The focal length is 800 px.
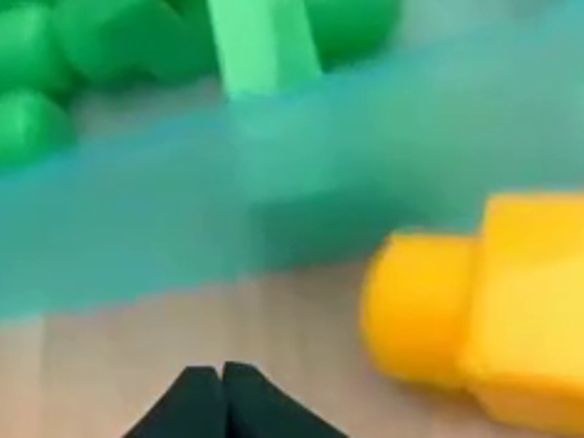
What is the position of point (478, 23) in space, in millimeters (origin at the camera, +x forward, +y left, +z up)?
(189, -40, 43)

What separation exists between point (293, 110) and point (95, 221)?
5.1cm

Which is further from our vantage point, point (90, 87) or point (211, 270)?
point (90, 87)

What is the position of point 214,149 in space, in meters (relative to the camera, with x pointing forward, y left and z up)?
(0.132, 0.013, 0.011)

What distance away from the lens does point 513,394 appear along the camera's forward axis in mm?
127

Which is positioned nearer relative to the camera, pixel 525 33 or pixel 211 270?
pixel 525 33

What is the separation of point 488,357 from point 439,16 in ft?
0.32

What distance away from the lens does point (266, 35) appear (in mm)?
155

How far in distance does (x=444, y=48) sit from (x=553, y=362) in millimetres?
47

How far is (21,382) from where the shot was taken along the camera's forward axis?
0.20 metres

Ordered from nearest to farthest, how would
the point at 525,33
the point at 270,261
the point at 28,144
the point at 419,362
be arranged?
the point at 525,33
the point at 419,362
the point at 270,261
the point at 28,144

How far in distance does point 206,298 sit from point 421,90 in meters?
0.08

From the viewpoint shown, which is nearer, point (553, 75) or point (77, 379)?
point (553, 75)

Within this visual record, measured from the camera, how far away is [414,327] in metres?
0.14

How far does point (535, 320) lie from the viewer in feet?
0.41

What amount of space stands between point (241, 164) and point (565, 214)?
0.05 meters

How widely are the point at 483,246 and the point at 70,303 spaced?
4.09 inches

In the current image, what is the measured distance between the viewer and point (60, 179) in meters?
0.14

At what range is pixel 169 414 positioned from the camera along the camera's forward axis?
0.279 ft

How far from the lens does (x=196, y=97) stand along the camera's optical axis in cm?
21.1

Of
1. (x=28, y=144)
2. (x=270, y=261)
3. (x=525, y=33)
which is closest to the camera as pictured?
(x=525, y=33)

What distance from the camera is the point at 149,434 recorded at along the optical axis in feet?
0.26

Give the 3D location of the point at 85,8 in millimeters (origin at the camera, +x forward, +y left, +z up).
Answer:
(202, 53, 54)
